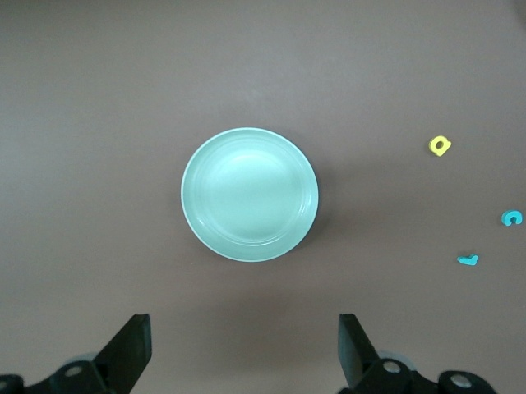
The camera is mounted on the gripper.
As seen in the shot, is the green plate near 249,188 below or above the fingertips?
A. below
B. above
B
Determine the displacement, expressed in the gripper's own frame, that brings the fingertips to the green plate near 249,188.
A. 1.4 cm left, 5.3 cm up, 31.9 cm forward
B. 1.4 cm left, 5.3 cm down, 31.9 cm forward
A
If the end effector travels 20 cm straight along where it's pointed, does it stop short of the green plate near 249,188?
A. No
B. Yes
B
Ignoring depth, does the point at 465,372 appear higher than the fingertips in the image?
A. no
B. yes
A
